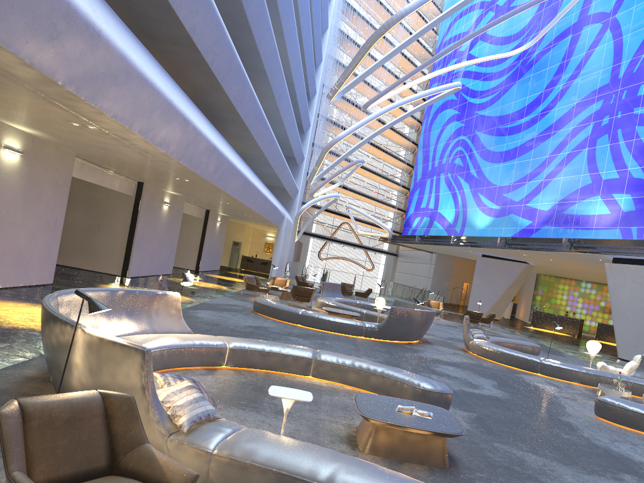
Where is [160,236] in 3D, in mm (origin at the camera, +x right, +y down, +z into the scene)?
(-6538, -985, 22502)

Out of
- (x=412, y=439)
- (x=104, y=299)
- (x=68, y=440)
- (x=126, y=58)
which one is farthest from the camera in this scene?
(x=126, y=58)

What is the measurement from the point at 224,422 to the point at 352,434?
7.04 ft

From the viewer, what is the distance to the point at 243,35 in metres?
19.8

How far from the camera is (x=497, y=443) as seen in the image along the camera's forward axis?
276 inches

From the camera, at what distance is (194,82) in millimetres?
17841

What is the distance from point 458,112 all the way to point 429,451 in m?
37.2

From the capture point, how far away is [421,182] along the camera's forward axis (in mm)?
43703

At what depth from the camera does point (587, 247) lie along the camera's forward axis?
80.4 ft

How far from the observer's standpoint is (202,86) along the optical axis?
18.2m

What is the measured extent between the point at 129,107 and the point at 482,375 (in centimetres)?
889

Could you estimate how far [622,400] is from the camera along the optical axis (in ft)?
31.3

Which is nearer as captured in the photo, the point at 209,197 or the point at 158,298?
the point at 158,298

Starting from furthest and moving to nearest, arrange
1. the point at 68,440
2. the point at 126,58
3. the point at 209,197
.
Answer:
the point at 209,197, the point at 126,58, the point at 68,440

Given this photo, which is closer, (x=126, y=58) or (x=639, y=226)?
(x=126, y=58)

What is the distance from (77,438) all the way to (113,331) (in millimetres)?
4106

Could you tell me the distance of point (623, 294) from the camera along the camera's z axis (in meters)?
23.3

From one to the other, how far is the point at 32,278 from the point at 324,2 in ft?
104

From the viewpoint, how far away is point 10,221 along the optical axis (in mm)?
12033

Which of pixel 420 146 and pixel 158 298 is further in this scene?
pixel 420 146

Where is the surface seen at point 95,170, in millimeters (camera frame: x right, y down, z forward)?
(-6692, -2658, 16497)

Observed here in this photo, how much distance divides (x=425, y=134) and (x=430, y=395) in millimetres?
39147

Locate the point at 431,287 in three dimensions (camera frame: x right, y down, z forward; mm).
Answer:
(9829, 2434, 49921)
